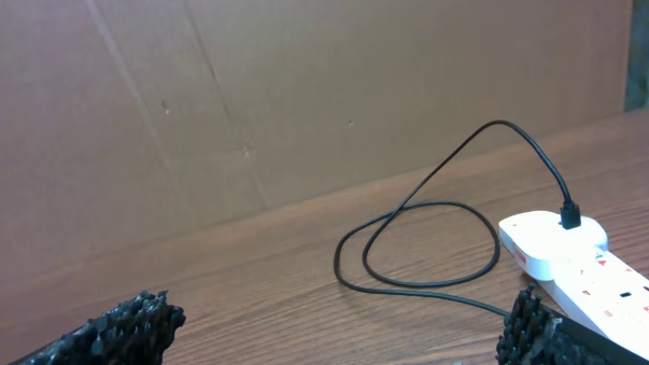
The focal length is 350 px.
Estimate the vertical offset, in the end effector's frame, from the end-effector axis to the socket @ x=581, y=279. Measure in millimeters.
115 millimeters down
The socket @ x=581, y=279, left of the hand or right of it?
right
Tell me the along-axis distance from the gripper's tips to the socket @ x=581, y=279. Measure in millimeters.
about 155 millimeters
